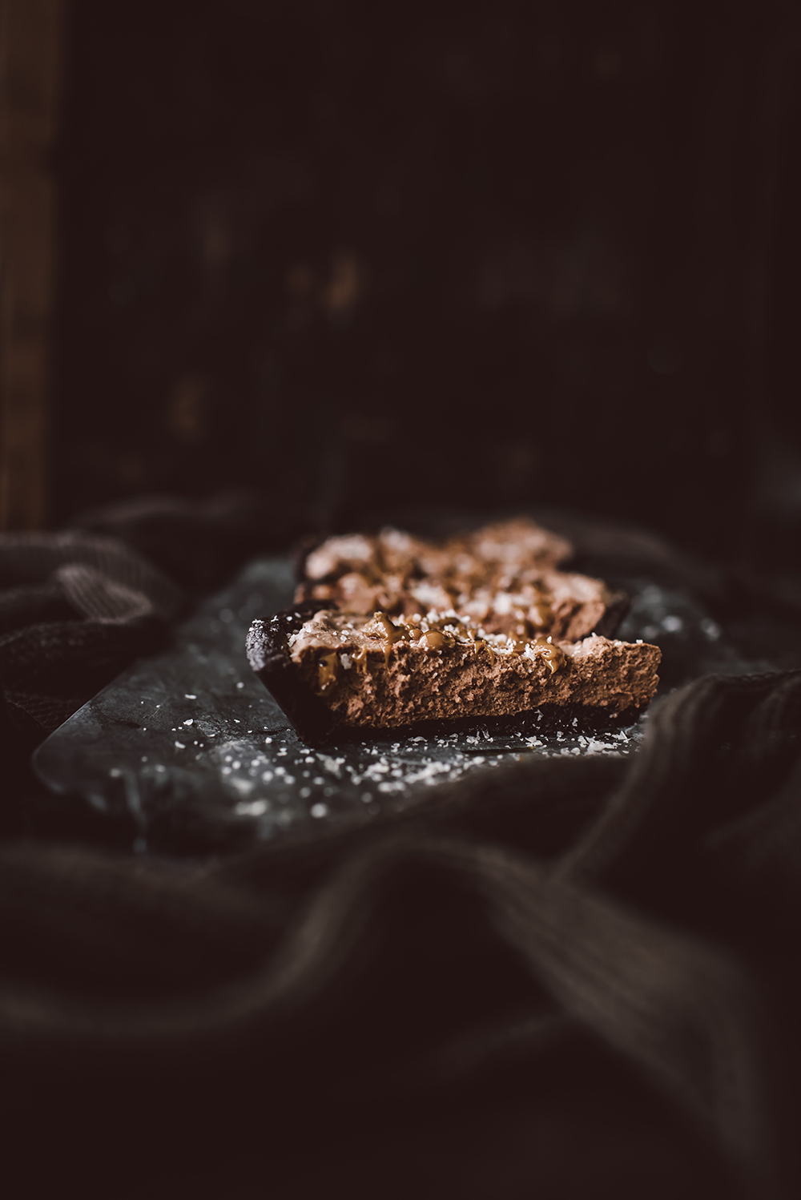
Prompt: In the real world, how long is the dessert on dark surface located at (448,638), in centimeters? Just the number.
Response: 10.9

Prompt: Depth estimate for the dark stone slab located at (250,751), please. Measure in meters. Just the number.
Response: 0.225

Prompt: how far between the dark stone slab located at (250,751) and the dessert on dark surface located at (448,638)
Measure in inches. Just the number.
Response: 2.3

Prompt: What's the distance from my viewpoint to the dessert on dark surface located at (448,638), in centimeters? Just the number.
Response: 23.9

